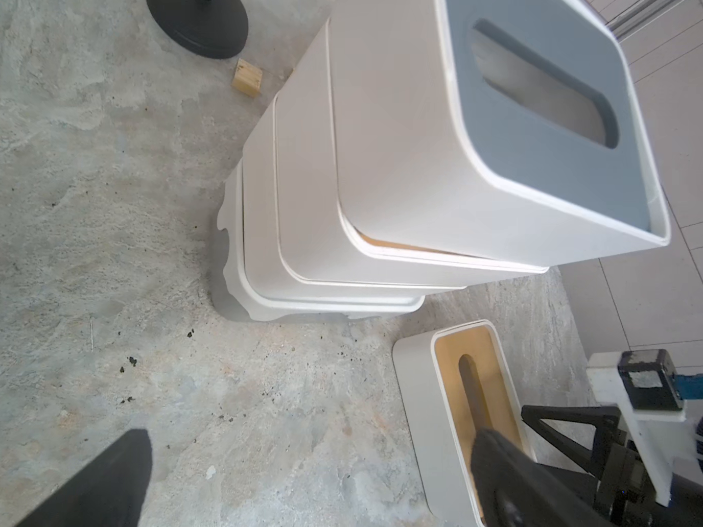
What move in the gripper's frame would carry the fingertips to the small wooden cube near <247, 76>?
left: 7.5cm, then up: 7.2cm, then forward: 36.3cm
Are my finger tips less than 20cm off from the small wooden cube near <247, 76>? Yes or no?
no
